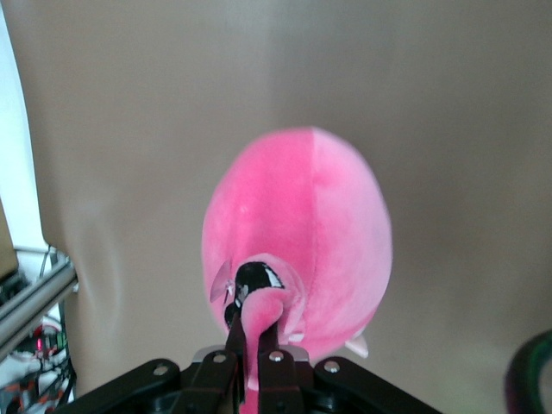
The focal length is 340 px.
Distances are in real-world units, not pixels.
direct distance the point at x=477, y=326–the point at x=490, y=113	16.0 inches
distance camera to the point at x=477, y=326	25.4 inches
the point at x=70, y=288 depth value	23.3 inches
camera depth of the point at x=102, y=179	22.0 inches
